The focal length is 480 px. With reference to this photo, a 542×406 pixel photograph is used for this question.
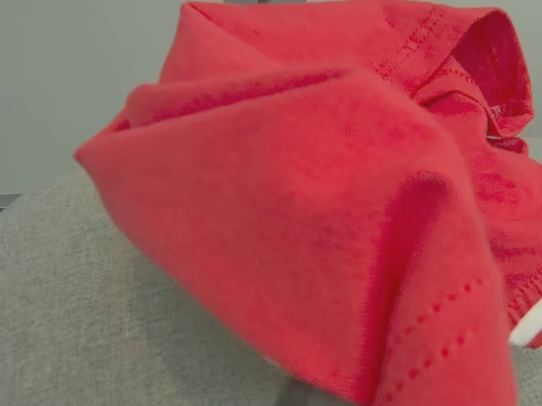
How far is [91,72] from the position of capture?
47.4cm

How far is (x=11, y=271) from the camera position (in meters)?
0.213

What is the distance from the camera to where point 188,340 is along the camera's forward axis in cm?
17.4

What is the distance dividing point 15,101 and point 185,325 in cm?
38.7

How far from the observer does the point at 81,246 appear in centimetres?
21.1

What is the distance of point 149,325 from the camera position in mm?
179

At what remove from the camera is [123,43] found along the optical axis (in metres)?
0.459

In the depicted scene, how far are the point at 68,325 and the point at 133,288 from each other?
24mm

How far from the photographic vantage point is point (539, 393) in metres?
0.159

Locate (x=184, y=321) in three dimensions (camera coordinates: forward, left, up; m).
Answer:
(0.179, 0.030, -0.042)

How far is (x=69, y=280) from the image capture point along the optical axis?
0.652 ft

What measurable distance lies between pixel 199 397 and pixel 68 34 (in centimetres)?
38.4

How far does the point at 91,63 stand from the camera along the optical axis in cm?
46.7

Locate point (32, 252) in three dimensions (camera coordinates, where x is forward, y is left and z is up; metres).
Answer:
(0.216, 0.096, -0.021)

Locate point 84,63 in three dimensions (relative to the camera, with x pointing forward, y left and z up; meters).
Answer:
(0.466, 0.167, 0.128)

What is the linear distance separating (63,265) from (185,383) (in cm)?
7.6
